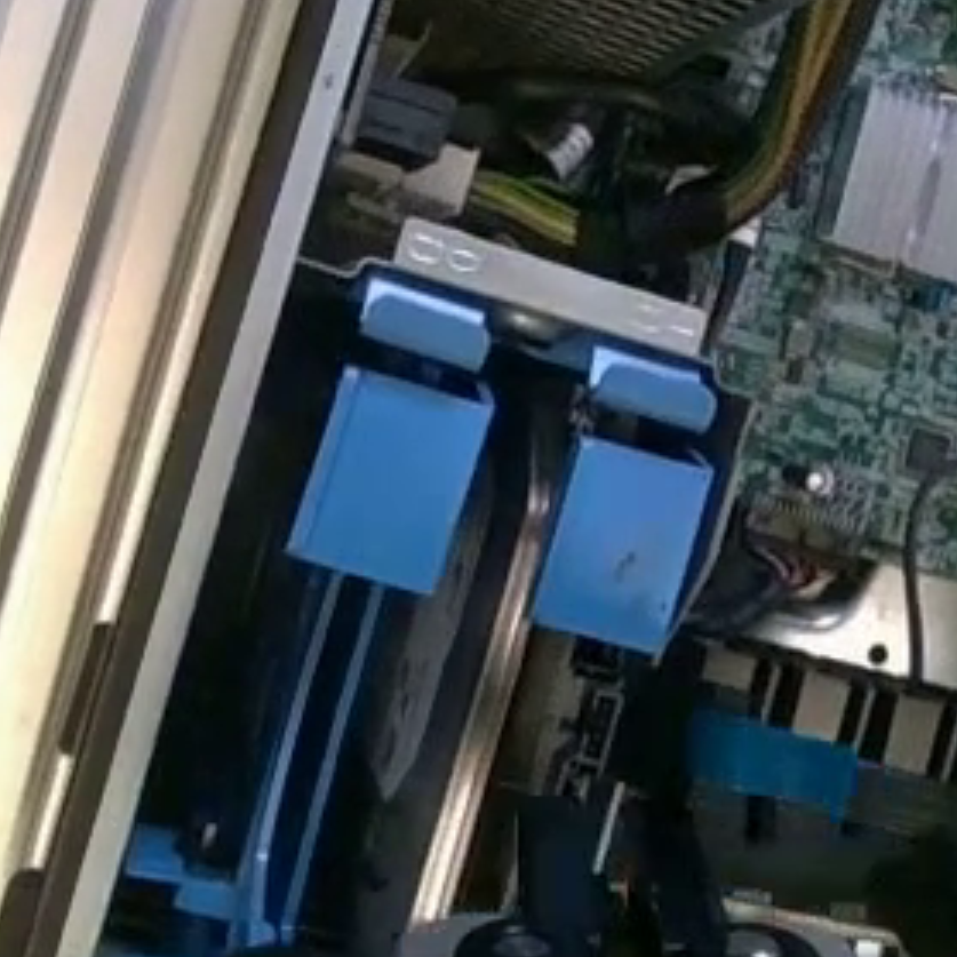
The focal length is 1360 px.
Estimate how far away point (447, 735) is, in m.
0.189
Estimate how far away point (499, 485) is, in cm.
19.4
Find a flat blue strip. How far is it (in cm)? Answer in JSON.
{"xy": [794, 759], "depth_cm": 24.8}
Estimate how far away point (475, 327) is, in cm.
17.2
